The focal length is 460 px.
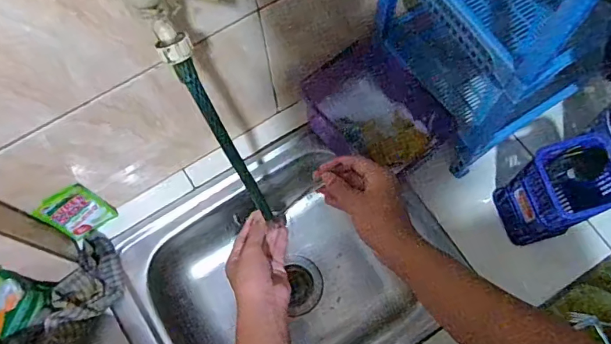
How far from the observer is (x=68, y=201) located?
0.686 meters

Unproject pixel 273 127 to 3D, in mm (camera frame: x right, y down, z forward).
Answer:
(-53, -73, 803)

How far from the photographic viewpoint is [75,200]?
69.2 cm

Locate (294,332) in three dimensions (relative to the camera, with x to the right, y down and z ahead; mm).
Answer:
(-19, 287, 794)

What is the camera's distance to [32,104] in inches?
19.75

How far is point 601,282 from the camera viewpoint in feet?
3.331

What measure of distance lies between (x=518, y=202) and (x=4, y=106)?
0.658 meters

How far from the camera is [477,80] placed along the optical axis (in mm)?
690

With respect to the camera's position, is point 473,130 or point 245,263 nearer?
point 245,263

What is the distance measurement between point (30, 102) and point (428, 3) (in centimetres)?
52.2

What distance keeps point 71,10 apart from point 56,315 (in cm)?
43.7

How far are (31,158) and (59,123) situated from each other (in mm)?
66

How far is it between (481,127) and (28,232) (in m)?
0.684

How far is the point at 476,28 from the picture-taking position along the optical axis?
0.659 m

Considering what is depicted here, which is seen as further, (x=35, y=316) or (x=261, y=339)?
(x=35, y=316)

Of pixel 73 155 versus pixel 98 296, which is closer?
pixel 73 155

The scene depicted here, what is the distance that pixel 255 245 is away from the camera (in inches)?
23.78

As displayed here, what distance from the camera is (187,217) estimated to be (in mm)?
779

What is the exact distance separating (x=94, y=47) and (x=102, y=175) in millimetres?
245

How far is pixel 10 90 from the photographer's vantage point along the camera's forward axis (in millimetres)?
476

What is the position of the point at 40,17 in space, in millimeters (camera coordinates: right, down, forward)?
(-238, -136, 438)

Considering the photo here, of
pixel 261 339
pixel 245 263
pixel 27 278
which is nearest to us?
pixel 261 339

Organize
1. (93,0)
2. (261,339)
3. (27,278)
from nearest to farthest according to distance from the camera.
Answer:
(93,0) < (261,339) < (27,278)
